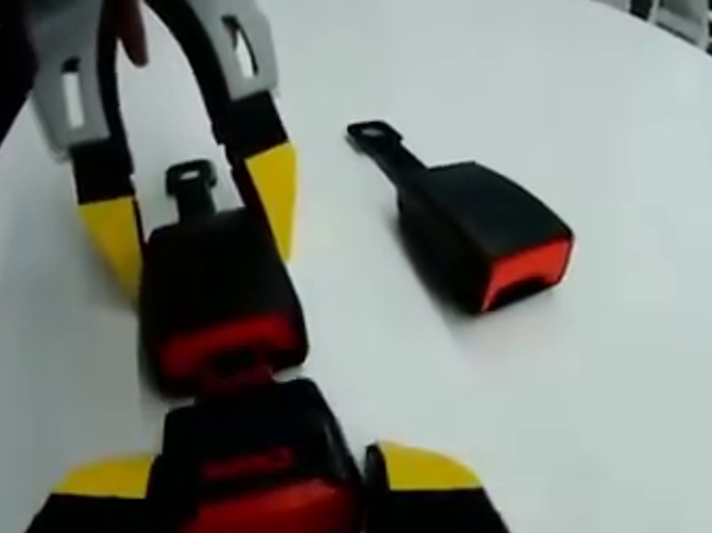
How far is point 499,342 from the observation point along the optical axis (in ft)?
0.533

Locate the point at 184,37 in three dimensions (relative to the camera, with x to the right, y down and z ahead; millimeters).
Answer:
(-64, -91, 151)

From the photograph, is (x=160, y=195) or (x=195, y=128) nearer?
(x=160, y=195)

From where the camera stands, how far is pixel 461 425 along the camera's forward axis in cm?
13.8

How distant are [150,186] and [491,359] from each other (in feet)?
0.649

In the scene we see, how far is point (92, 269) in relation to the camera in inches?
7.14

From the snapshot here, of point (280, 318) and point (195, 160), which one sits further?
point (195, 160)

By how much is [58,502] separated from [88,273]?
0.140m

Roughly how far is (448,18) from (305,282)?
51.5 cm

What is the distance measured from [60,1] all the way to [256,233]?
11.7cm

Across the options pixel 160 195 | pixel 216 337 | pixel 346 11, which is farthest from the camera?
pixel 346 11

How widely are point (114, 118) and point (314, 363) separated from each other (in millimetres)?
118

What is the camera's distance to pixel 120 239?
15.2 centimetres

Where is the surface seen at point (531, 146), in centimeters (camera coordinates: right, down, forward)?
(11.9, -7.6, 27.4)

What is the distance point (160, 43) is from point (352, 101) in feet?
1.068

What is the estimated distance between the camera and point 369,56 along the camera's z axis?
1.297 ft

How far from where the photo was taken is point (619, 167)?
10.38 inches

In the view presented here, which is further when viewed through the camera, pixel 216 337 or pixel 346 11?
pixel 346 11

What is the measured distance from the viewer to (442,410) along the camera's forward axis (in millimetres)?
142

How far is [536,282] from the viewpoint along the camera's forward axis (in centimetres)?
16.9

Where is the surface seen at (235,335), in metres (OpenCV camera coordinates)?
(-0.035, 0.020, 0.127)

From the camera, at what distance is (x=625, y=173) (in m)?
0.258

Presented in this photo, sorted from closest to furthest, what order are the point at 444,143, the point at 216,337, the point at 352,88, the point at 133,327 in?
the point at 216,337, the point at 133,327, the point at 444,143, the point at 352,88
